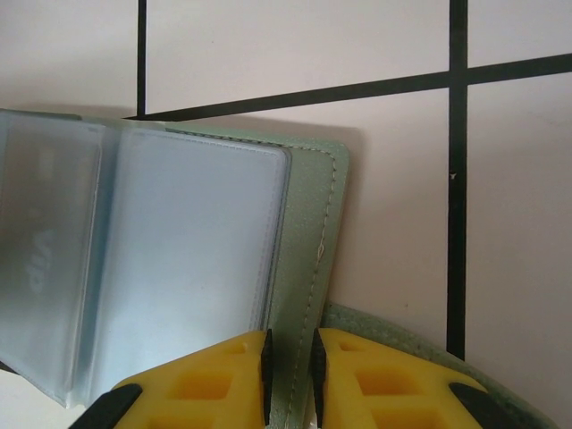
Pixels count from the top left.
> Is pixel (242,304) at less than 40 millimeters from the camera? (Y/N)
N
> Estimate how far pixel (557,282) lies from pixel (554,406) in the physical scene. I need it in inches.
Straight line: 1.0 inches.
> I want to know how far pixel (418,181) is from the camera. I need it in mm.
85 millimeters.
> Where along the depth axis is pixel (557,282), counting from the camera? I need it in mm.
It's roughly 74 millimeters from the lens.
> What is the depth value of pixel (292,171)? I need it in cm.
Estimated at 9.3 centimeters.
